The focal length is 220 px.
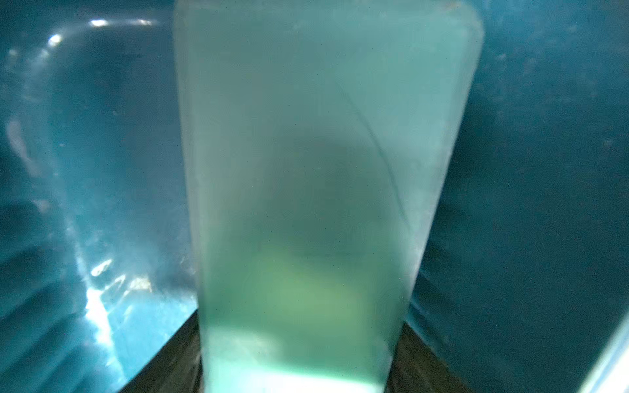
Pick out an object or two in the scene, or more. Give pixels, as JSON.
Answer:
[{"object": "green case", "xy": [324, 171]}]

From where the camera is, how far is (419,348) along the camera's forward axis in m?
0.061

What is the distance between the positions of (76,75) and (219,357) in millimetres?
89

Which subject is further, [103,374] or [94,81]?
[103,374]

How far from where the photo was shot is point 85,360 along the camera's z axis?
0.095 meters

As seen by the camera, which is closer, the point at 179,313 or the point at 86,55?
the point at 86,55

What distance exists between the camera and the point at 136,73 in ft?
0.219

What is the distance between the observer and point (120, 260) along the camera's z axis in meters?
0.085

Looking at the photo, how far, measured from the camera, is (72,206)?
0.075 meters

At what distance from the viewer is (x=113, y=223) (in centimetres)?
8.0

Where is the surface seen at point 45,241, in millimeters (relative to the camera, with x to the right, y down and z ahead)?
(-84, 15, 73)

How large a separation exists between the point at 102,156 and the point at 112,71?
0.025m

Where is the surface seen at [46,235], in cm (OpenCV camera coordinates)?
(-8.4, 1.3, 7.3)

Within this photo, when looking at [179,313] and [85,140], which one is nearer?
[85,140]

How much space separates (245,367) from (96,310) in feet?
0.237

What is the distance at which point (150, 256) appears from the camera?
0.087m

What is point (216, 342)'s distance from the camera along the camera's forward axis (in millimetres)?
65

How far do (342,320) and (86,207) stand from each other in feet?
0.300
